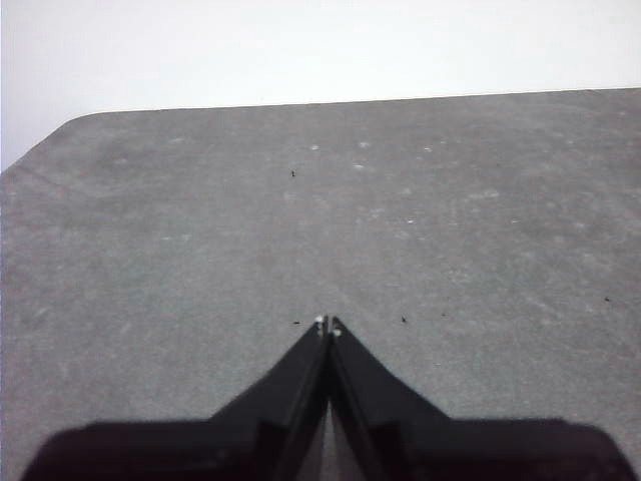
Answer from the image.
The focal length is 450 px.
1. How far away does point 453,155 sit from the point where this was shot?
0.552 m
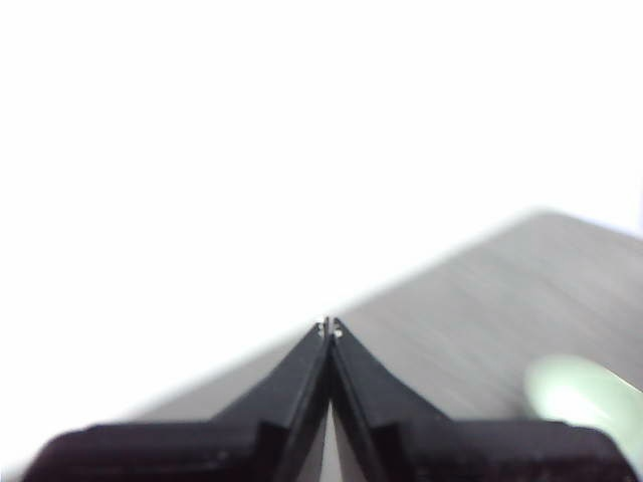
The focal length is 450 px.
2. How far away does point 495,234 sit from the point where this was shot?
1.168 m
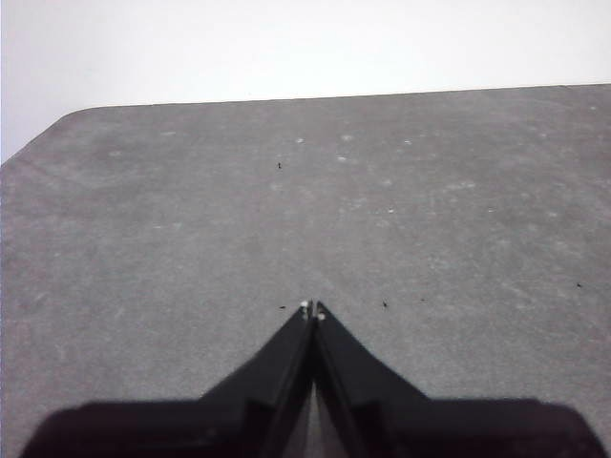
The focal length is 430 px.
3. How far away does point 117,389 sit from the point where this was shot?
0.255 m
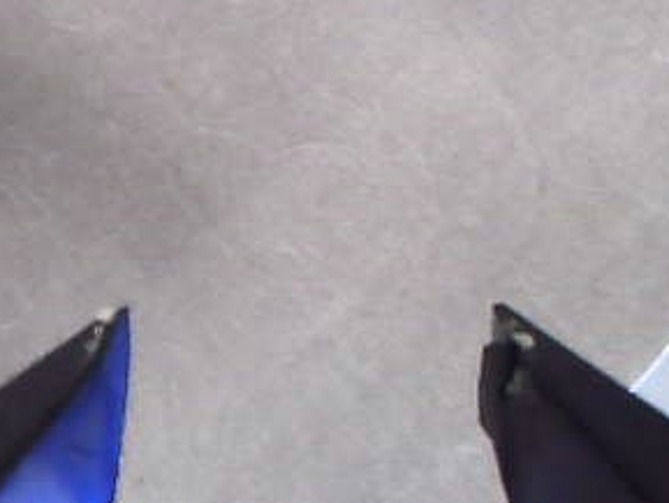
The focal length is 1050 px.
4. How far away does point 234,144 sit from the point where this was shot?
0.477 m
